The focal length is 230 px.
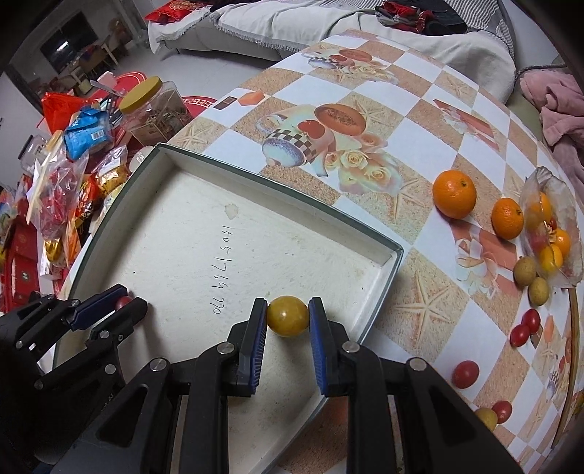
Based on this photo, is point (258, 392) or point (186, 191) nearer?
point (258, 392)

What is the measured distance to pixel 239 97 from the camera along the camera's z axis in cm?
21.5

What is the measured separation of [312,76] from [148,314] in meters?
0.306

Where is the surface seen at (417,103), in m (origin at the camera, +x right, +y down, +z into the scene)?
(0.151, -0.168, 0.186)

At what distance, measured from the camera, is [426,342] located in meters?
0.124

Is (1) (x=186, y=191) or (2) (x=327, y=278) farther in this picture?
(1) (x=186, y=191)

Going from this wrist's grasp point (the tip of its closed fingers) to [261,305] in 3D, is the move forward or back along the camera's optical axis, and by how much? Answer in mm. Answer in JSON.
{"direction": "back", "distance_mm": 19}

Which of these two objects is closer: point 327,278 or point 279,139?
point 327,278

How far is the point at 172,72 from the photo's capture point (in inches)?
52.77

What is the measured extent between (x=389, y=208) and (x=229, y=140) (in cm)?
15.6

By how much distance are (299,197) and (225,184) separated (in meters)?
0.068

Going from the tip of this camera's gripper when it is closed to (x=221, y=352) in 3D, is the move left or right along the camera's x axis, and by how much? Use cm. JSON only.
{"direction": "left", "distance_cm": 2.5}

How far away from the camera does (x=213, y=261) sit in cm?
15.4

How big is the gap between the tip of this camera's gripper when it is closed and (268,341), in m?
0.026

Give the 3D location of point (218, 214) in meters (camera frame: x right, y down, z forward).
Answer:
(-0.052, -0.026, 0.165)

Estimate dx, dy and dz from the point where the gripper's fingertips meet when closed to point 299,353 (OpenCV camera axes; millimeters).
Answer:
(7, 29, 1)

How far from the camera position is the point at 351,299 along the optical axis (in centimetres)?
13.8

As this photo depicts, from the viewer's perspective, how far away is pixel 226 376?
0.217 feet

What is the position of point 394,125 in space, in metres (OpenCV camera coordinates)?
(0.106, -0.121, 0.178)

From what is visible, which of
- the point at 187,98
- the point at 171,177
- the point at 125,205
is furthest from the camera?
the point at 187,98

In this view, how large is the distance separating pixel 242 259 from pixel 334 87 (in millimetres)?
215

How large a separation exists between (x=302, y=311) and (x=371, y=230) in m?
0.058

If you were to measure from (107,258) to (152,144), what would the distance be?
1.199 feet

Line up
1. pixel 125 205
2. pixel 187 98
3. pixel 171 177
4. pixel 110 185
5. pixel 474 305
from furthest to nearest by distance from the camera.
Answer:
pixel 187 98
pixel 110 185
pixel 171 177
pixel 125 205
pixel 474 305

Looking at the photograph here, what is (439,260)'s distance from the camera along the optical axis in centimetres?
13.9

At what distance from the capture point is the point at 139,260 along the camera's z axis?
6.38 inches

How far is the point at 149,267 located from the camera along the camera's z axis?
159mm
